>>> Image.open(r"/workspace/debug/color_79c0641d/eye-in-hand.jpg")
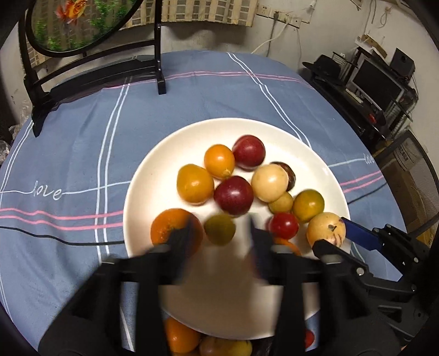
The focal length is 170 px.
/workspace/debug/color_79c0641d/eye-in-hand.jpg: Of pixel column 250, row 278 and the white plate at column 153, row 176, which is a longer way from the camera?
white plate at column 153, row 176

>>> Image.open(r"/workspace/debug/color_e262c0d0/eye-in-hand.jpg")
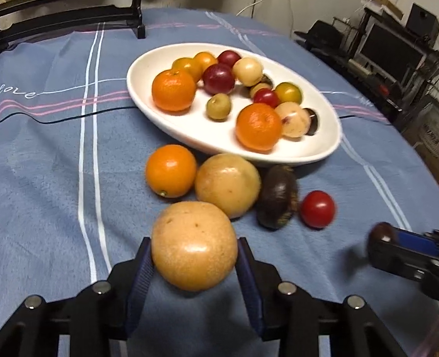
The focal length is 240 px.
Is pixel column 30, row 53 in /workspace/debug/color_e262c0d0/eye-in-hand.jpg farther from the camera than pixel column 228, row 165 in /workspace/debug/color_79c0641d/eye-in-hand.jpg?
yes

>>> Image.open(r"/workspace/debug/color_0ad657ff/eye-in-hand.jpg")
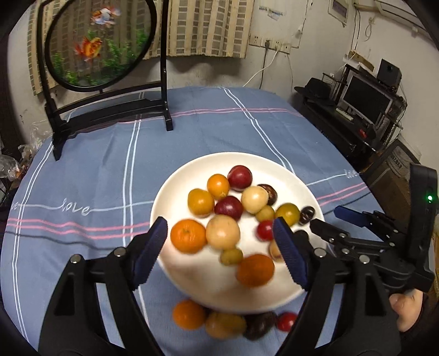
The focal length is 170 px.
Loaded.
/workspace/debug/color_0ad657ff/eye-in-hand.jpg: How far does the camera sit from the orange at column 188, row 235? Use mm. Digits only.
184

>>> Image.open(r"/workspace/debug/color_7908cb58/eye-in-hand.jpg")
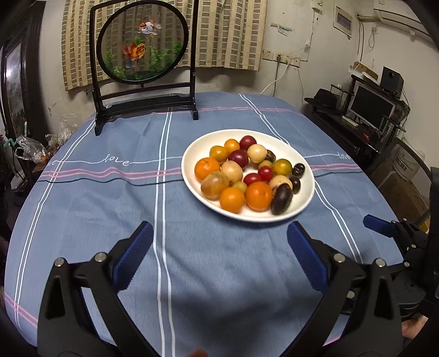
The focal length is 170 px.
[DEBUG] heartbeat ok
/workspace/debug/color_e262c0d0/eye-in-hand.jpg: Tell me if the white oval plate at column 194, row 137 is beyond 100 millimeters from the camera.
yes

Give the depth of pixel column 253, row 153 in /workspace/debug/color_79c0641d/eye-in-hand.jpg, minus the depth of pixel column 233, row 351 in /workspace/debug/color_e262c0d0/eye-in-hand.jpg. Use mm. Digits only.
71

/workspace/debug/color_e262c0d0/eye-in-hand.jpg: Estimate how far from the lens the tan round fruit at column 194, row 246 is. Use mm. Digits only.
101

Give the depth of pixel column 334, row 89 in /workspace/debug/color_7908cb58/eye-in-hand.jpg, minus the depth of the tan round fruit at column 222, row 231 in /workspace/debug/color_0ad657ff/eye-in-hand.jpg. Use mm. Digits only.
919

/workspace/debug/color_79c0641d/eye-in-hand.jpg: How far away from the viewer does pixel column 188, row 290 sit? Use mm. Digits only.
123

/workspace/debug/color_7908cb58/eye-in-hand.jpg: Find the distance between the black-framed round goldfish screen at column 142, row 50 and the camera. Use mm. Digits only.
379

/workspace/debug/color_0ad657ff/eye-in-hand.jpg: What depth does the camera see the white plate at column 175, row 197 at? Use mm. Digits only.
245

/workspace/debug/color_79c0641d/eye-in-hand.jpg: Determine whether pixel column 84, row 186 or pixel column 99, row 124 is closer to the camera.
pixel column 84, row 186

